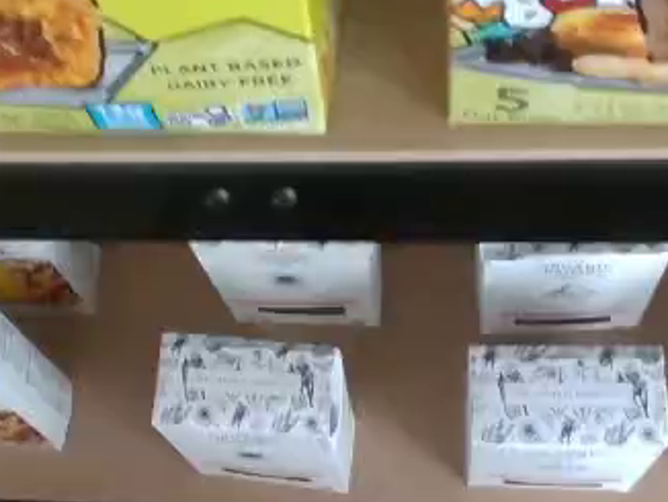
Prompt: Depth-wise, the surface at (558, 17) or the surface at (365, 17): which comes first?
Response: surface at (558, 17)

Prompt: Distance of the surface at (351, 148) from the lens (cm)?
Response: 35.4

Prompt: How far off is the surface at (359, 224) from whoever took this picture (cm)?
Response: 39.4

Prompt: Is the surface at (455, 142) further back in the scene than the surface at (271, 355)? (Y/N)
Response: N

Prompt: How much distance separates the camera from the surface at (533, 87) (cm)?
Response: 32.7

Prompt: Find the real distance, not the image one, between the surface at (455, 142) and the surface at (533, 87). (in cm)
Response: 3.2

